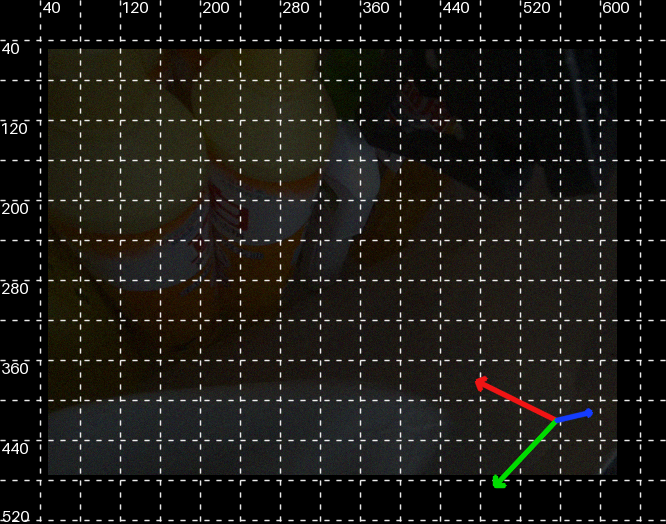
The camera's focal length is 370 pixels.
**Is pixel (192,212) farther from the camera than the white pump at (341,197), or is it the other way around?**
white pump at (341,197)

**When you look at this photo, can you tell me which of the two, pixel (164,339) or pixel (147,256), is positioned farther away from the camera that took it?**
pixel (164,339)

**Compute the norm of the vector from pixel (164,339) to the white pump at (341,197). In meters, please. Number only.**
0.13

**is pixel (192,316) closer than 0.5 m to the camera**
Yep.

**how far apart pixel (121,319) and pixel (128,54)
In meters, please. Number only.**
0.16

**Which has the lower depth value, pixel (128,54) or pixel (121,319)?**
pixel (128,54)

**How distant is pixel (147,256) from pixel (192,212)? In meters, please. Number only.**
0.02

